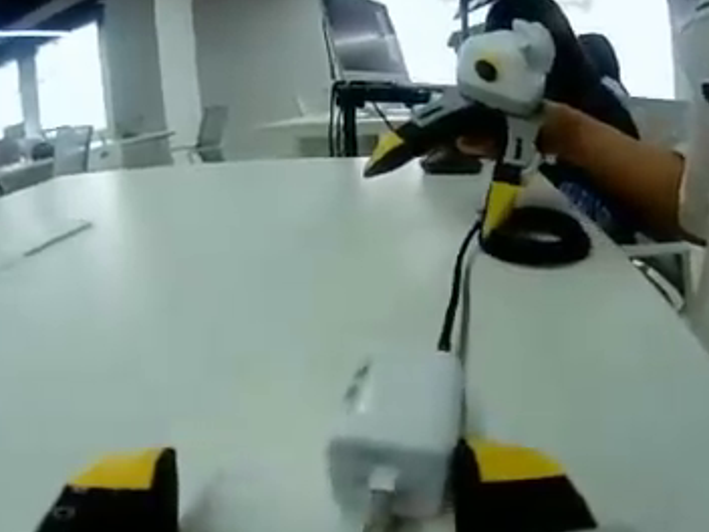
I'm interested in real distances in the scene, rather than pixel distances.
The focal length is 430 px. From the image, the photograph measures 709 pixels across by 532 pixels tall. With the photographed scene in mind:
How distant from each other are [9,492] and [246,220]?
35.4 cm

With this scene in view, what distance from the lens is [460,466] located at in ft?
0.33

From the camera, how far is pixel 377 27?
3.150 ft

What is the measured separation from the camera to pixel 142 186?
0.68 meters

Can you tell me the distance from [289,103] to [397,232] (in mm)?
4827

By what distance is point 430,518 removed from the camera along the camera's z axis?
112 millimetres

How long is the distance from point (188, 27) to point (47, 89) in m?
3.06

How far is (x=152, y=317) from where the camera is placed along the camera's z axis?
24.1 cm

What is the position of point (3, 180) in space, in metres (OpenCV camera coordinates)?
(-2.204, -0.534, 1.970)

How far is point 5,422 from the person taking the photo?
0.456ft

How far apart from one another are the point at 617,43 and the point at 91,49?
690.9cm

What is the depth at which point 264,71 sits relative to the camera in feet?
15.32

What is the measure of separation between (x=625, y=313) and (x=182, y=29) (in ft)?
16.12

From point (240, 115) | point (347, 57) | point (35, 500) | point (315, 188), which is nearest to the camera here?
point (35, 500)

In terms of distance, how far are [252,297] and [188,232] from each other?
0.591 ft

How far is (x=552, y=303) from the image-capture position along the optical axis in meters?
0.24

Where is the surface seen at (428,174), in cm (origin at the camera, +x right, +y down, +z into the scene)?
(11.1, -13.5, 61.6)

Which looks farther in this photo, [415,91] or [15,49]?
[15,49]

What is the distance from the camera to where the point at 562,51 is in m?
0.79

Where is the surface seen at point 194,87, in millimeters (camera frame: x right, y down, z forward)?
(-1752, -1996, 4208)

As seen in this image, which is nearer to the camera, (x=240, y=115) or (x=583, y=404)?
(x=583, y=404)

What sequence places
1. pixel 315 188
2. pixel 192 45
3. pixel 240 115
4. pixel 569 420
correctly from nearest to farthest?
pixel 569 420 → pixel 315 188 → pixel 192 45 → pixel 240 115

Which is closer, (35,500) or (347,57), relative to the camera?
(35,500)
